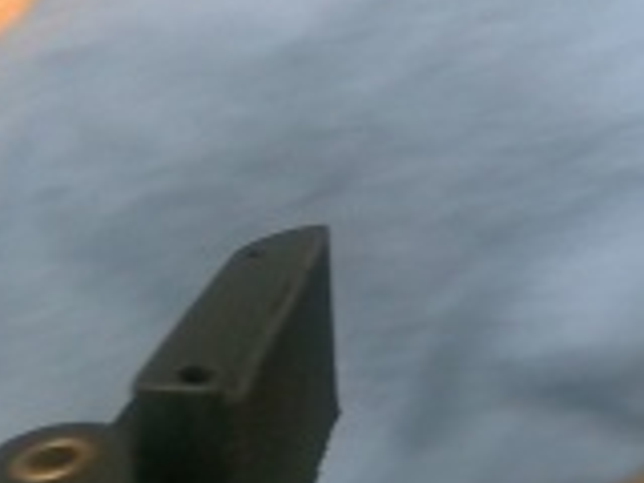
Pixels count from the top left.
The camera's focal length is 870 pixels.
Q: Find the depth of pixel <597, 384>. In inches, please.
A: Roughly 5.3 inches
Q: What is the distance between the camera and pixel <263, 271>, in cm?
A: Roughly 9.4 centimeters
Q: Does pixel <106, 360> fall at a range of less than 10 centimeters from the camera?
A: No
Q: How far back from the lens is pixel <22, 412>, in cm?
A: Roughly 16.2 centimeters
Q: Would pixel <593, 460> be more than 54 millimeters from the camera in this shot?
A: Yes
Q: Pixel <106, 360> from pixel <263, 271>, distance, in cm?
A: Roughly 8.2 centimeters
